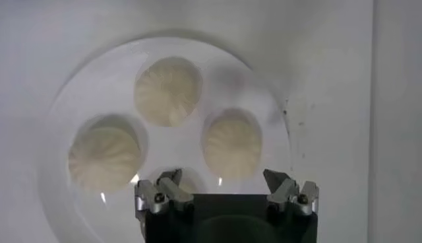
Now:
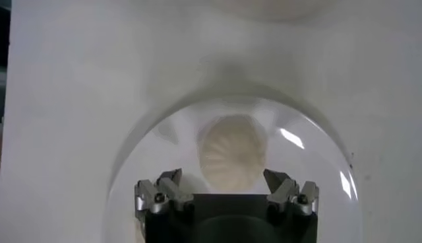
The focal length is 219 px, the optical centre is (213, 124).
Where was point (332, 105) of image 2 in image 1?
[267, 56]
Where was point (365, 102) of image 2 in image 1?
[298, 54]
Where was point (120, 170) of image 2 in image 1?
[55, 106]
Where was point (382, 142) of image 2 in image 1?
[314, 91]
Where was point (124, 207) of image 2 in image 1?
[59, 142]
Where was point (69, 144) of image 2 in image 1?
[4, 84]
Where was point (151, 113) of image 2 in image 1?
[90, 58]
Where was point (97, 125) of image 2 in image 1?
[35, 67]
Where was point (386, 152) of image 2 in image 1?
[318, 101]
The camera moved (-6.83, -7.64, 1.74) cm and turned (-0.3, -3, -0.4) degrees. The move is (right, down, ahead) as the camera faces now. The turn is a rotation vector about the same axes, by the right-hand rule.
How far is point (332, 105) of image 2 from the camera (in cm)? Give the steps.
Match in image 1: (267, 56)
Lens distortion: small
Corrected for the turn = (267, 56) rotated by (0.3, 3, 0.4) degrees = (280, 54)
Disparity in x = 280 - 332 = -52 px
Pixels from centre = 280 - 213 = 67 px
Depth = (focal length · move right - pixels from centre · move ahead) / disparity = (219 · (-6.83) - 67 · 1.74) / (-52) = (-1495.77 - 116.58) / (-52) = -1612.35 / (-52) = 31.0 cm
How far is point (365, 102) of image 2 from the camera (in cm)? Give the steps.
Match in image 1: (298, 54)
Lens distortion: small
Corrected for the turn = (298, 54) rotated by (0.3, 3, 0.4) degrees = (312, 52)
Disparity in x = 312 - 365 = -53 px
Pixels from centre = 312 - 213 = 99 px
Depth = (focal length · move right - pixels from centre · move ahead) / disparity = (219 · (-6.83) - 99 · 1.74) / (-53) = (-1495.77 - 172.26) / (-53) = -1668.03 / (-53) = 31.5 cm
